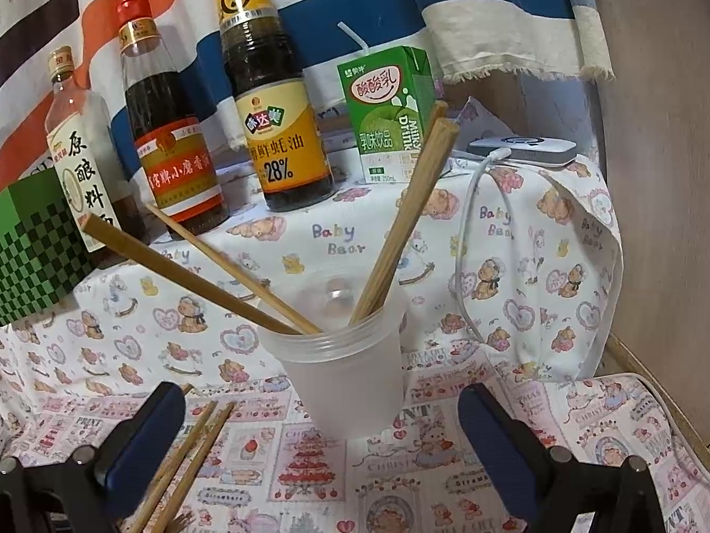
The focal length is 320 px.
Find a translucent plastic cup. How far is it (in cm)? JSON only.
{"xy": [344, 371], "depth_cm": 17.8}
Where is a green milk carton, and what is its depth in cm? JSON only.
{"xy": [388, 88], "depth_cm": 20.2}
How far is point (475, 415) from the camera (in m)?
0.087
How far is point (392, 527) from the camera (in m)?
0.149
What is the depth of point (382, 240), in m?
0.234
